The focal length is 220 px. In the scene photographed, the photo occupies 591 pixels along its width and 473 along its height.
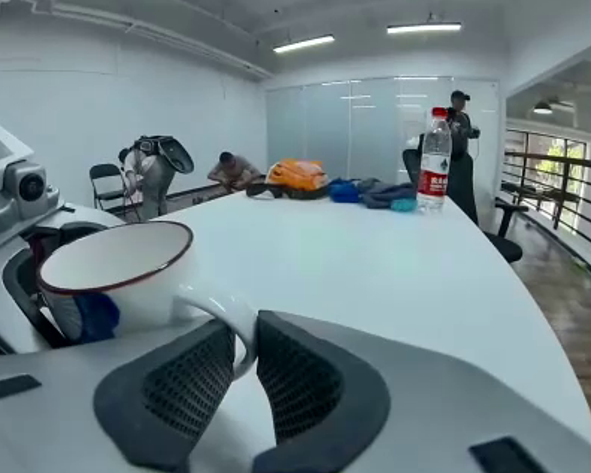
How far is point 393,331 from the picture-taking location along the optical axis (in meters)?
0.189

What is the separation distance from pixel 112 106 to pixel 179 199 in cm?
191.1

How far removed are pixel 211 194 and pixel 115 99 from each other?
2353 millimetres

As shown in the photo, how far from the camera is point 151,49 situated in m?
2.422

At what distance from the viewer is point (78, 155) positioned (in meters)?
2.032

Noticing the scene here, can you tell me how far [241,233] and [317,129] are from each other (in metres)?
5.184

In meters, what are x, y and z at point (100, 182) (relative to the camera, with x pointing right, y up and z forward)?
(-2.770, 0.699, 2.413)

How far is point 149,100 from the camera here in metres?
2.721

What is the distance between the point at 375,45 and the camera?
3784 mm

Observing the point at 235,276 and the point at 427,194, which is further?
the point at 427,194

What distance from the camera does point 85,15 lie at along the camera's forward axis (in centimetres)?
117.1

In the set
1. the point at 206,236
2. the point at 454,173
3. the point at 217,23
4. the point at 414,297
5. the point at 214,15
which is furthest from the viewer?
the point at 217,23

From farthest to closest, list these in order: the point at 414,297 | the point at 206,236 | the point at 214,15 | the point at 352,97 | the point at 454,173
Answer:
the point at 352,97 > the point at 214,15 > the point at 454,173 > the point at 206,236 > the point at 414,297

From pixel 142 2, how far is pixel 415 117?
533.4 cm

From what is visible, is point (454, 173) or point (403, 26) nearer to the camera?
point (454, 173)

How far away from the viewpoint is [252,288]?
0.237 metres

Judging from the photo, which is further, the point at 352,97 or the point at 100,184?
the point at 352,97

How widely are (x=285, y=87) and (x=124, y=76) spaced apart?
3752 mm

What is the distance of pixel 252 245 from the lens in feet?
1.085

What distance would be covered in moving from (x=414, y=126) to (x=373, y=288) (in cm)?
507.8

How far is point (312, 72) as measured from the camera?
4.475 meters

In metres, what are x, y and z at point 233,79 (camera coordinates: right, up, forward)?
(-1.297, 3.551, 4.206)

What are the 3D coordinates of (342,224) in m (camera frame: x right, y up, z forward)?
(0.087, 0.021, 0.422)
